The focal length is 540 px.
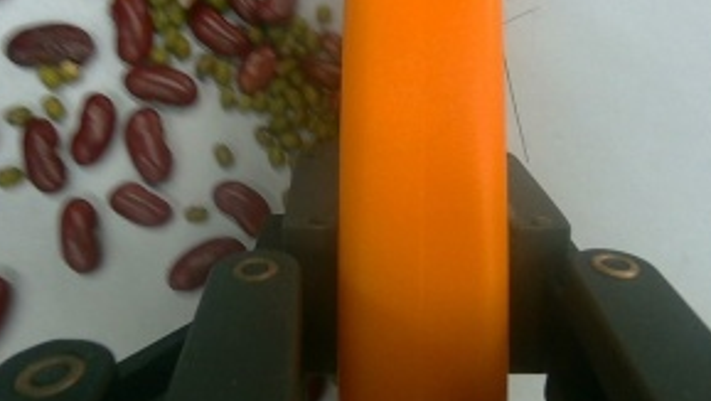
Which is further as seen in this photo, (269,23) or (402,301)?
(269,23)

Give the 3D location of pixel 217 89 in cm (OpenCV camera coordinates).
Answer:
(-3.2, -2.6, 12.6)

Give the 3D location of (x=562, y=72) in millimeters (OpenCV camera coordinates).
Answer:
(58, -36, 149)

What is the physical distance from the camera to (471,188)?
60mm

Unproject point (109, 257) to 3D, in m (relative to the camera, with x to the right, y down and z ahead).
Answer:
(-0.054, 0.013, 0.119)

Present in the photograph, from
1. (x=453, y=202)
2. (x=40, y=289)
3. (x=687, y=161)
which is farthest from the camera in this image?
(x=687, y=161)

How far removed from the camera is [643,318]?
2.42 inches

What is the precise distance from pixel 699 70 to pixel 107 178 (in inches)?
6.70

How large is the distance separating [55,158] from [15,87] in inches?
0.71

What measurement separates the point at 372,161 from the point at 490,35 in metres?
0.020

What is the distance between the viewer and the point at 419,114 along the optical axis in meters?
0.061

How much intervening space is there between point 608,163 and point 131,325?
13.2cm

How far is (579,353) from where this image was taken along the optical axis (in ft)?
0.228

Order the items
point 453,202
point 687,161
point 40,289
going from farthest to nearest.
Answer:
point 687,161, point 40,289, point 453,202

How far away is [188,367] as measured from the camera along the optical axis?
0.055 meters

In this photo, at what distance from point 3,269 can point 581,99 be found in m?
0.150

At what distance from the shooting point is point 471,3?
0.204 ft

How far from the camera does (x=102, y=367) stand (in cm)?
6.0

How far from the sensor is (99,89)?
121 millimetres

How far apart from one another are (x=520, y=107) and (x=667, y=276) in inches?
2.63

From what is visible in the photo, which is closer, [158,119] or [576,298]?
[576,298]

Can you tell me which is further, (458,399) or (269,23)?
(269,23)

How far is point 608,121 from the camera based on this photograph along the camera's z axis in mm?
152
